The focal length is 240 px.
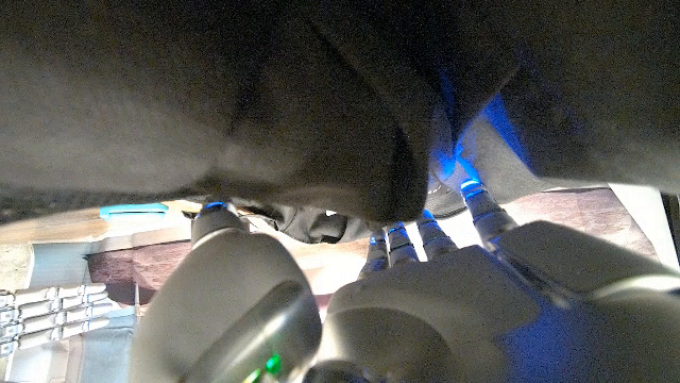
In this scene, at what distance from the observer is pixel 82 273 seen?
0.755m

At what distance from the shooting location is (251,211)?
23.8 centimetres

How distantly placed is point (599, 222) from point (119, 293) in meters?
1.257

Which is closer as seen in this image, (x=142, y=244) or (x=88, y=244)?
(x=142, y=244)

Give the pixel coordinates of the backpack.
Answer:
(319, 106)

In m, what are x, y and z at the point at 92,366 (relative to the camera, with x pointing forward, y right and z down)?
(0.689, -0.726, 0.439)

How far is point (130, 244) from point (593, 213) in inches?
47.58

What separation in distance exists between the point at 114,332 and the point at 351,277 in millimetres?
734

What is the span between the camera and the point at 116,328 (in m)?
0.695

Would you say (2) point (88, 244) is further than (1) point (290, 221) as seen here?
Yes

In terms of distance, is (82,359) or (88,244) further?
(88,244)

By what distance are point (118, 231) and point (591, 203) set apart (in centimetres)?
125.3

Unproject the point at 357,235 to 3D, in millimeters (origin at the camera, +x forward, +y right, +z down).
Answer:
(364, 25, 46)

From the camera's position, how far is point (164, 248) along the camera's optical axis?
658 mm

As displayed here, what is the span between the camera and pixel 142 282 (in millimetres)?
661

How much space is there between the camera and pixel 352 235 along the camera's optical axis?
36.1 cm

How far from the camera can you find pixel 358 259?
1.781 ft

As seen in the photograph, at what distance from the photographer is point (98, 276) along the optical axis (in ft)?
2.338
